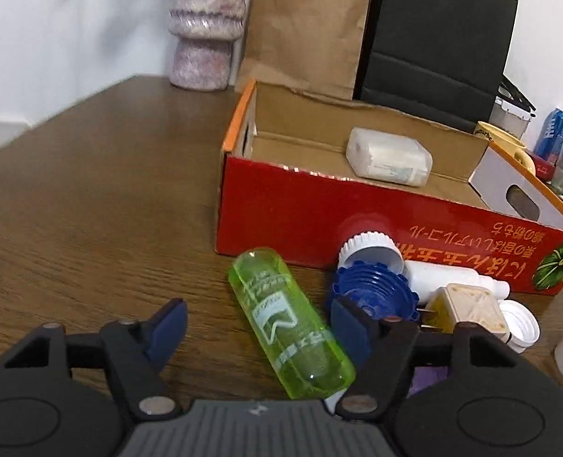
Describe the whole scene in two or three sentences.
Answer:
A black gripper reaches over a dark wooden table toward a green cylindrical object with white markings. Behind it is an open red cardboard box holding a whitish item, with a blue cap-like piece and several small white and beige objects in front of the box. A brown paper item, a black object and a few other things stand in the background.
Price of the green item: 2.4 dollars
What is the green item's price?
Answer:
The green item costs 2.4 dollars.
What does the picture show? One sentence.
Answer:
A black gripper is near a green cylindrical object on a dark wooden table, with an open red box and assorted small items nearby.
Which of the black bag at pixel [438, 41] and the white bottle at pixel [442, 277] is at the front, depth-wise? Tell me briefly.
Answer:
The white bottle is nearer the lens.
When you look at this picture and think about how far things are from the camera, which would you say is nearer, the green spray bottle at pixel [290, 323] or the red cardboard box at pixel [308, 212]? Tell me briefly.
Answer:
The green spray bottle is in front.
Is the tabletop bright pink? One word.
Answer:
No
